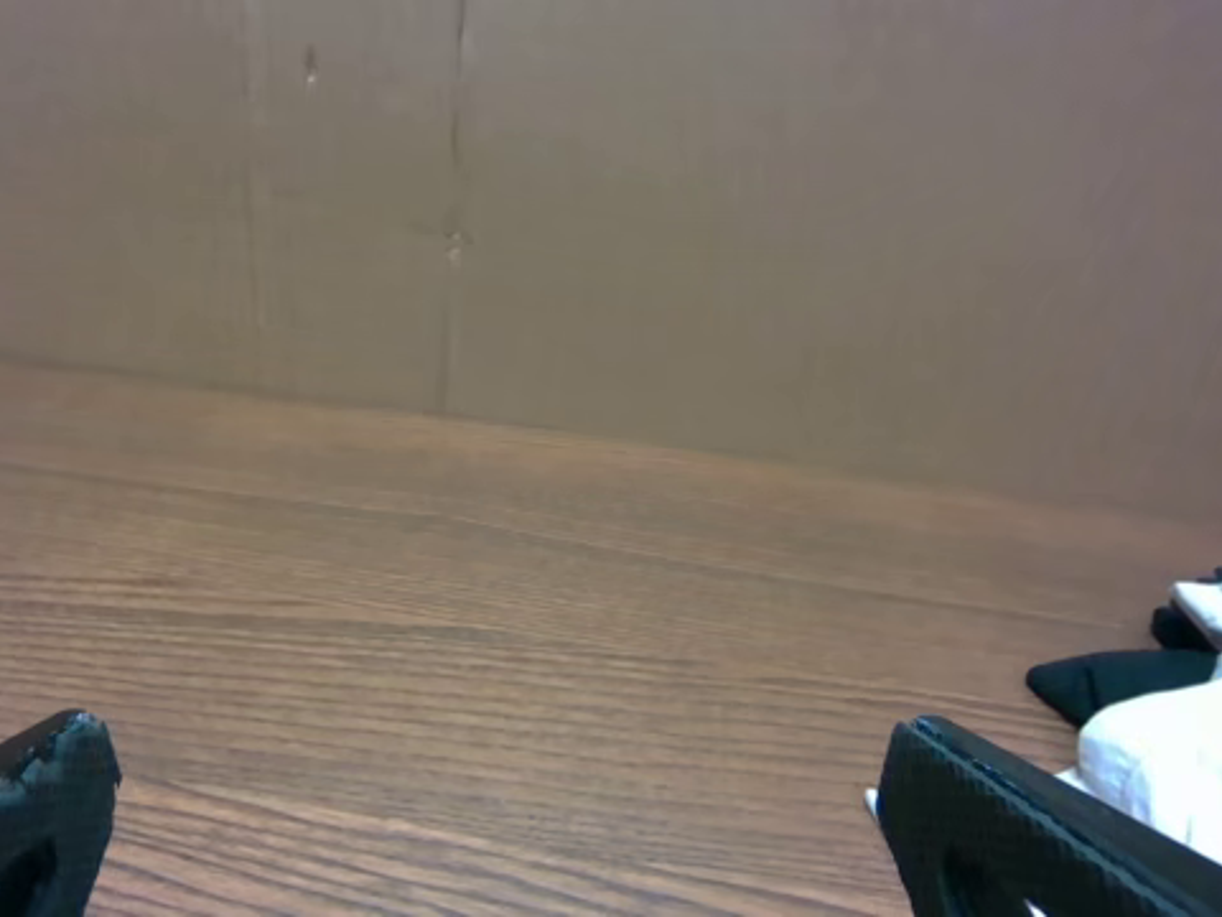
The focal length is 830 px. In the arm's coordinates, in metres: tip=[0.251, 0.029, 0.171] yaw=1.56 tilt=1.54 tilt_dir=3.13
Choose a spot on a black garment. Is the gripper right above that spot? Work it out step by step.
Black garment: at (1083, 683)
Going straight down, the gripper lands: below the image
Gap right in the image ≈ 0.287 m
Gap up in the image ≈ 0.226 m
Image right, in the arm's axes = (cos(yaw), sin(yaw)) = (cos(1.56), sin(1.56)) = (0.011, 1.000)
Image up, in the arm's axes = (-sin(yaw), cos(yaw)) = (-1.000, 0.011)
Move = gap right × image right + gap up × image up = 0.287 × (0.011, 1.000) + 0.226 × (-1.000, 0.011) = (-0.223, 0.289) m
Target = tip + move = (0.251, 0.029) + (-0.223, 0.289) = (0.028, 0.318) m
Length of the move = √((-0.223)² + 0.289²) = 0.365 m
Lined up (within 0.02 m)? 0.365 ≥ 0.02, so no
